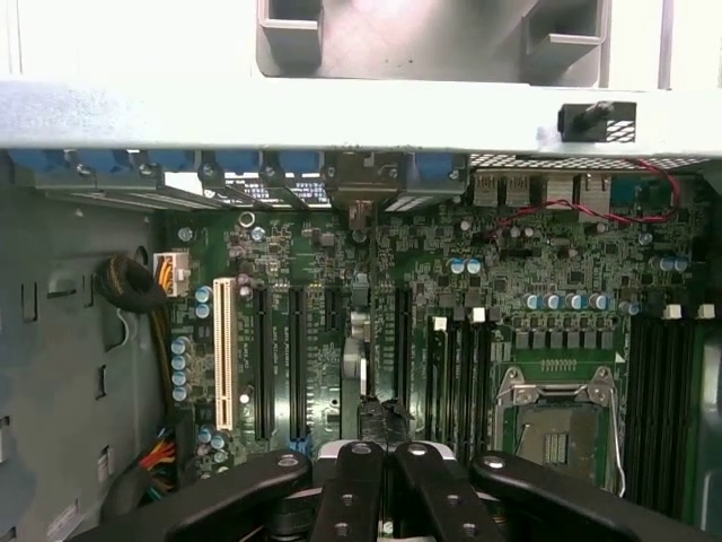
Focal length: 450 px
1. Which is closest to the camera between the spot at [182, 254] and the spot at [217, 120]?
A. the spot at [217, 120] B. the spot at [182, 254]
A
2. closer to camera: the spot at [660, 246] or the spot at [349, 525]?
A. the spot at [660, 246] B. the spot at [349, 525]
B
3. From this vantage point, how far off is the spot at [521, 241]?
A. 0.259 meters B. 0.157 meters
A
